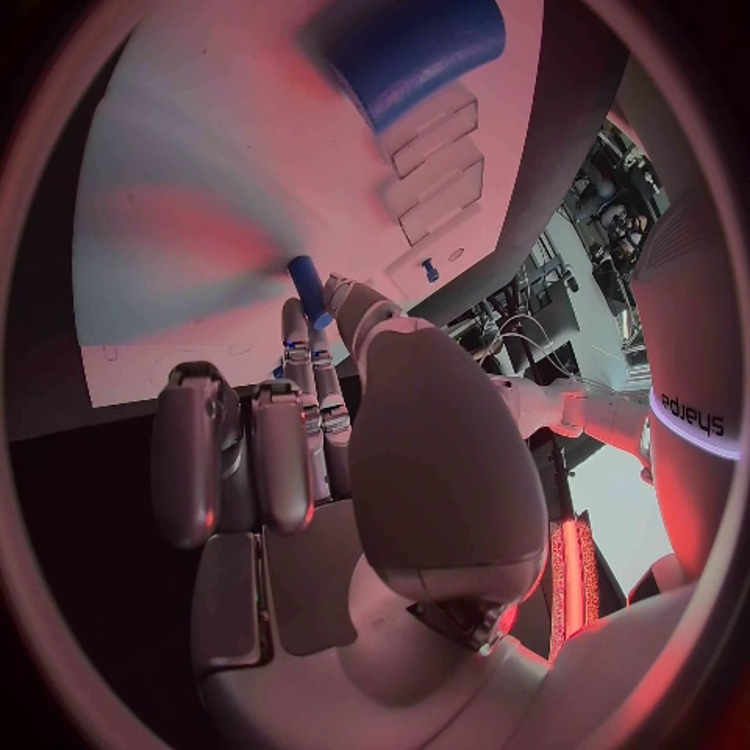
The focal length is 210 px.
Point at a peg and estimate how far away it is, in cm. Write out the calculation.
Location: (308, 288)
Endpoints: (297, 256), (324, 328)
Span in pixels = sqrt((324 - 297)^2 + (328 - 256)^2) = 77 px
Actual span ≈ 4.7 cm
Depth = focal length * actual span / span in pixels = 210 * 4.7 / 77 = 12.8 cm
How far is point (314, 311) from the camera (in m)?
0.12
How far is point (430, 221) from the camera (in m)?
0.14
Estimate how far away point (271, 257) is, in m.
0.12
